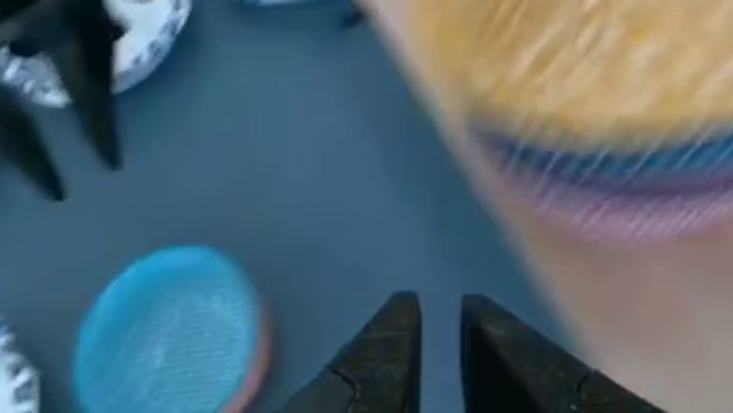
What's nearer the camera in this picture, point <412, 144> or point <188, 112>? Point <412, 144>
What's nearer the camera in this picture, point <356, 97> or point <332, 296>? Point <332, 296>
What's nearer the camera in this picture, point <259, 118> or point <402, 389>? Point <402, 389>
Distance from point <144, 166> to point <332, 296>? Around 8.5 inches
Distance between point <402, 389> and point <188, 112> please Around 19.6 inches
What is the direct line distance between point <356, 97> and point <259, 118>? Around 3.3 inches
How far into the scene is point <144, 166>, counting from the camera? Around 20.2 inches
